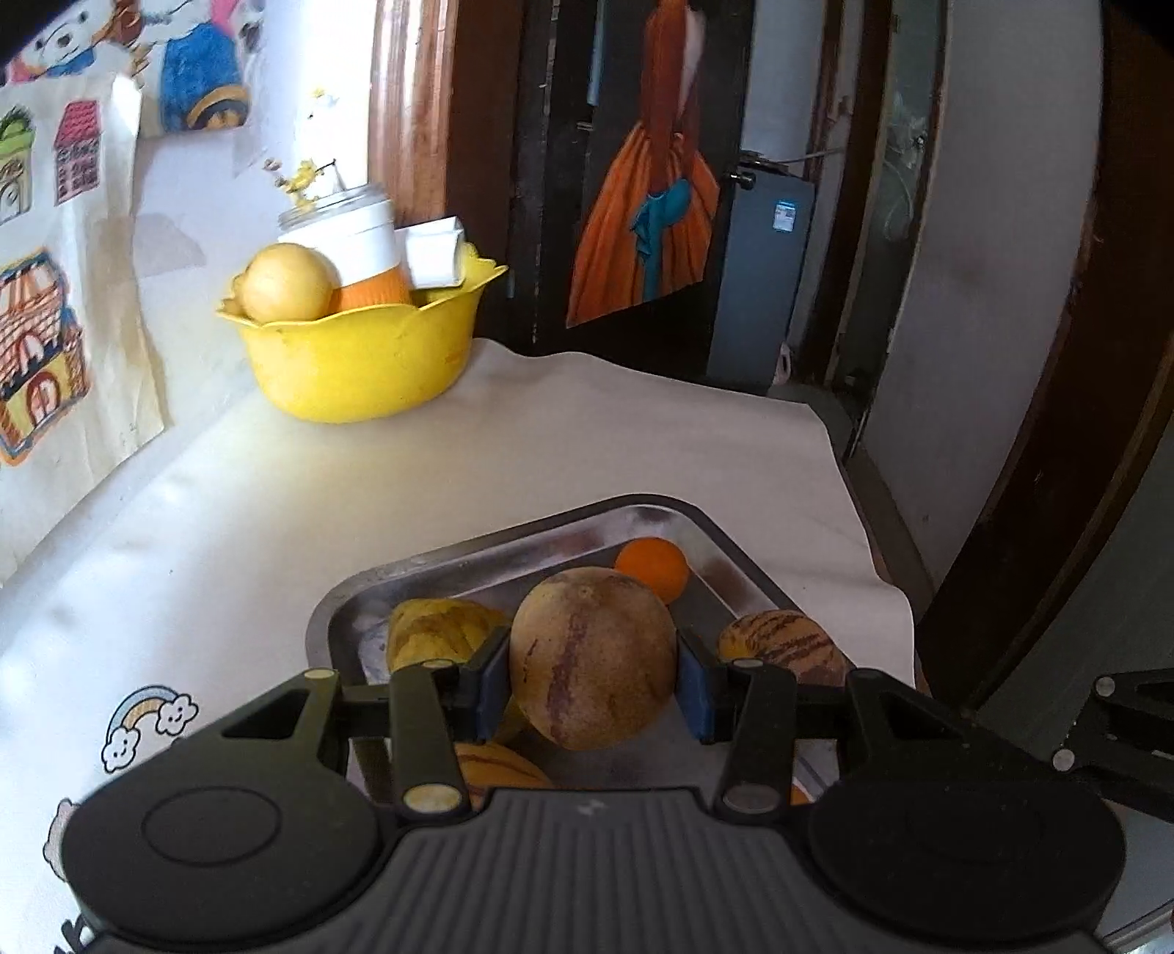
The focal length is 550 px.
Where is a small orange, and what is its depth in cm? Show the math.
Pixel: (654, 561)
Edge pixels: (626, 544), (686, 585)
Size in pixels = sqrt((686 - 626)^2 + (585 - 544)^2) = 73 px
Actual size: about 3.2 cm
Depth = focal length * actual size / size in pixels = 550 * 3.2 / 73 = 24.1 cm
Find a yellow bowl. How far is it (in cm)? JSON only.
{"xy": [368, 362], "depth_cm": 31.1}
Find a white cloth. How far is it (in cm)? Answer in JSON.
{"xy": [185, 610], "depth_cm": 21.5}
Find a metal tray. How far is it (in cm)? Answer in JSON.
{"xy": [499, 568], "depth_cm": 25.8}
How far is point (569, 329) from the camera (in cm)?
80.7
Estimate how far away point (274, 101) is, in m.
0.29
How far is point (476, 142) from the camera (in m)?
0.44
